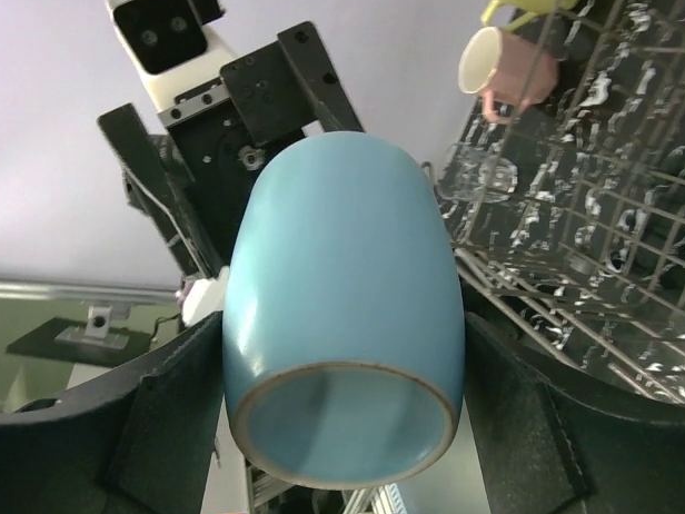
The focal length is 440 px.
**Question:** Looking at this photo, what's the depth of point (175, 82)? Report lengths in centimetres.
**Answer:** Approx. 26 centimetres.

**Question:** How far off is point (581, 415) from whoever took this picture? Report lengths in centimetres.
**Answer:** Approx. 7 centimetres.

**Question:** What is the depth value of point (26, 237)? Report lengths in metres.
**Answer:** Approx. 0.75 metres.

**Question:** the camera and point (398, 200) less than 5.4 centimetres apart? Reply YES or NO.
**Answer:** NO.

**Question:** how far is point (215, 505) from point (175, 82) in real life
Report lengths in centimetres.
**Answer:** Approx. 232 centimetres.

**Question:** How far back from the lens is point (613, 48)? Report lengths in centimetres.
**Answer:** Approx. 51 centimetres.

